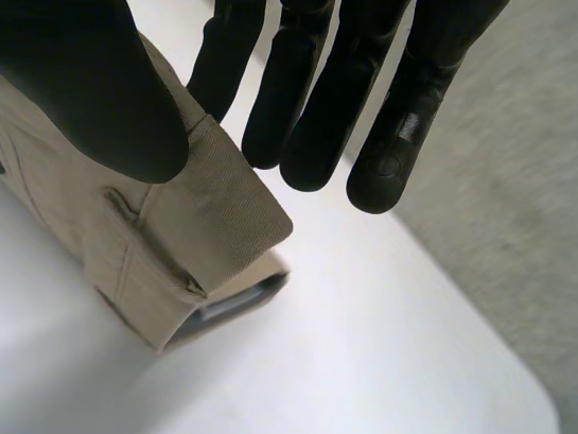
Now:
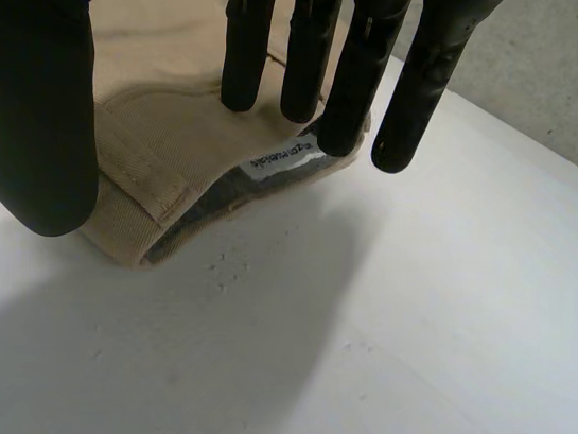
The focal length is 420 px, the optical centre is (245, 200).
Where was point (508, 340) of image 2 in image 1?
[341, 427]
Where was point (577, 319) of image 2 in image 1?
[397, 423]
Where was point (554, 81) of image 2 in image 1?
[455, 242]
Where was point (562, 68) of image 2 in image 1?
[462, 235]
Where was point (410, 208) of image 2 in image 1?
[313, 323]
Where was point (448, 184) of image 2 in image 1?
[348, 307]
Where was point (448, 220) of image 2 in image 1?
[336, 335]
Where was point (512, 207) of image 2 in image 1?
[390, 333]
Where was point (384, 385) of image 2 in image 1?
out of view
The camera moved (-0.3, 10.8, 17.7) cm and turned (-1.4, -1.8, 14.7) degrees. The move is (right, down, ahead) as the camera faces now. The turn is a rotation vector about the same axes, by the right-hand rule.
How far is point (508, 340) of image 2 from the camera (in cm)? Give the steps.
Same point in image 1: (341, 427)
Lens distortion: small
Corrected for the turn = (341, 427) rotated by (1.4, 1.8, -14.7) degrees = (407, 383)
Parallax in x = 407 - 508 = -101 px
Pixels from centre = 407 - 245 = 162 px
Depth = (focal length * move right - pixels from centre * move ahead) / parallax = (420 * (-0.3) - 162 * 17.7) / (-101) = (-126 - 2867.4) / (-101) = -2993.4 / (-101) = 29.6 cm
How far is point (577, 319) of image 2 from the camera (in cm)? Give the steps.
Same point in image 1: (397, 423)
Lens distortion: small
Corrected for the turn = (397, 423) rotated by (1.4, 1.8, -14.7) degrees = (461, 366)
Parallax in x = 461 - 577 = -116 px
Pixels from centre = 461 - 245 = 216 px
Depth = (focal length * move right - pixels from centre * move ahead) / parallax = (420 * (-0.3) - 216 * 17.7) / (-116) = (-126 - 3823.2) / (-116) = -3949.2 / (-116) = 34.0 cm
